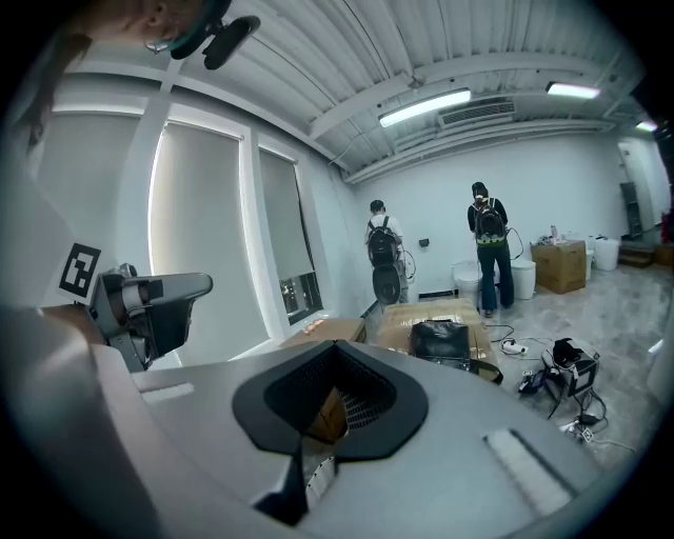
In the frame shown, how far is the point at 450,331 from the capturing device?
0.517 metres

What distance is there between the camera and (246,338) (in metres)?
1.127

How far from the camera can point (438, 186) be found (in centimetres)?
219.9

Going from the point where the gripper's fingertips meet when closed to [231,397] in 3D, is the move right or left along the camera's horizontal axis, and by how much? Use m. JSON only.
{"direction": "left", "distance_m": 0.038}

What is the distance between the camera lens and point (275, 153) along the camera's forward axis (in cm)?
161.0

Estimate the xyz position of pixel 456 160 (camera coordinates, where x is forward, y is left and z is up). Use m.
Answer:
(1.945, -1.936, 1.694)

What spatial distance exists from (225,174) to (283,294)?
4.472 ft

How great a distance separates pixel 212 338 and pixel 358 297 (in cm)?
191.7

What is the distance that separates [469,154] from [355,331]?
3.101 m

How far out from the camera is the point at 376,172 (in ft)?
8.127

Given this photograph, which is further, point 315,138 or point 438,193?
point 438,193

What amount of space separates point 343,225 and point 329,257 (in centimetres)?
70.5

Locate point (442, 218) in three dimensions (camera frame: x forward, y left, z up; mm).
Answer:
(2252, -1710, 747)

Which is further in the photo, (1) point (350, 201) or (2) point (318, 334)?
(1) point (350, 201)

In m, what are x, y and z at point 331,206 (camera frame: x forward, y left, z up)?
(2.182, 0.093, 0.821)

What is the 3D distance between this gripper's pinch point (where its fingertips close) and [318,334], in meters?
1.076

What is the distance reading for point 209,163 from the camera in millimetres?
1004

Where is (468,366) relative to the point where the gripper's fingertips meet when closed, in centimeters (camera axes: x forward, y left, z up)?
(29.0, -45.7, -30.2)

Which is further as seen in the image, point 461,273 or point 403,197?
point 403,197

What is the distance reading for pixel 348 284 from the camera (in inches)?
86.23

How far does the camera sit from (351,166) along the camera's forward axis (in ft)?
8.527

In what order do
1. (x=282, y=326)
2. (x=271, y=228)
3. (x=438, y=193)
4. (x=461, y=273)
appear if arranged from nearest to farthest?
(x=282, y=326), (x=271, y=228), (x=461, y=273), (x=438, y=193)

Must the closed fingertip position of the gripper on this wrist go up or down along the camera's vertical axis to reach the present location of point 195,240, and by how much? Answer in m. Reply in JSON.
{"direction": "up", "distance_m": 0.226}

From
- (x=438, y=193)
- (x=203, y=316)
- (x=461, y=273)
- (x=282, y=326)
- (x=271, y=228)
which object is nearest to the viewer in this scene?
(x=203, y=316)

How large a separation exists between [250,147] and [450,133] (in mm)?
2593

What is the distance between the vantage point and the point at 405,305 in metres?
0.919

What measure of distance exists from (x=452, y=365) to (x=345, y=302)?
1686 mm
